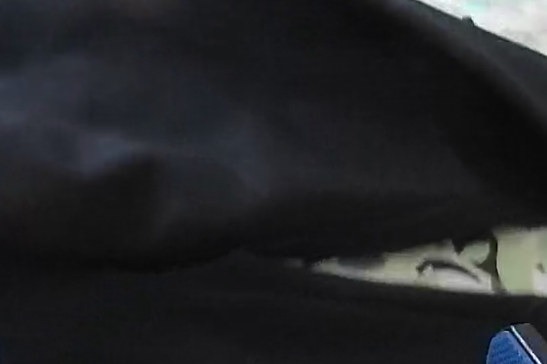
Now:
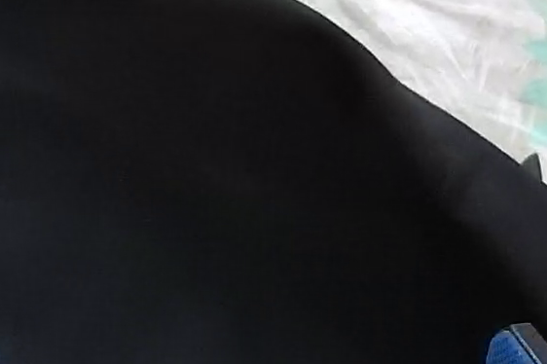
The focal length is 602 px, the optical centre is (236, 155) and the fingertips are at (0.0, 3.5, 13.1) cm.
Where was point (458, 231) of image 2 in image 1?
[435, 63]
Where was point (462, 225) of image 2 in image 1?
[437, 59]
